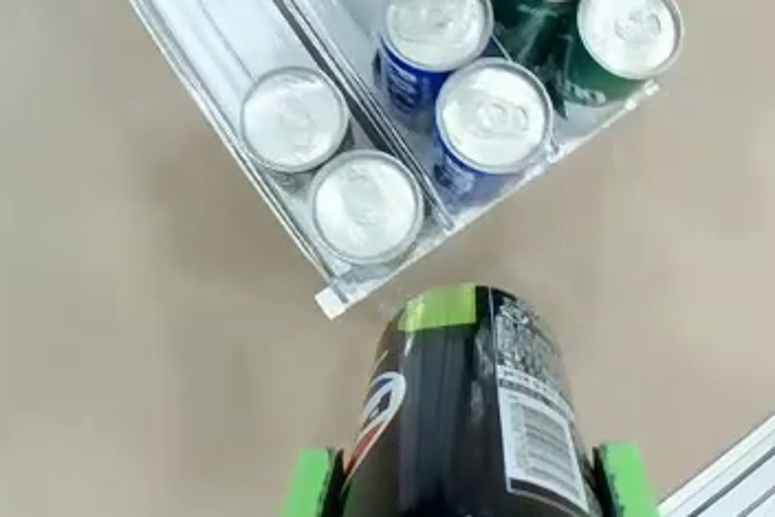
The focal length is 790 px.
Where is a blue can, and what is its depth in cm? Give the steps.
Location: (437, 25)
Opposite edges: (386, 11), (460, 66)
Apparent size = sqrt((460 - 386)^2 + (66 - 11)^2) = 92 px
Real size ≈ 4.3 cm
Distance = focal length * real size / apparent size = 790 * 4.3 / 92 = 36.9 cm
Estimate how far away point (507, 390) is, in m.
0.15
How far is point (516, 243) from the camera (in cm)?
49.0
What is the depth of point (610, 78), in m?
0.36
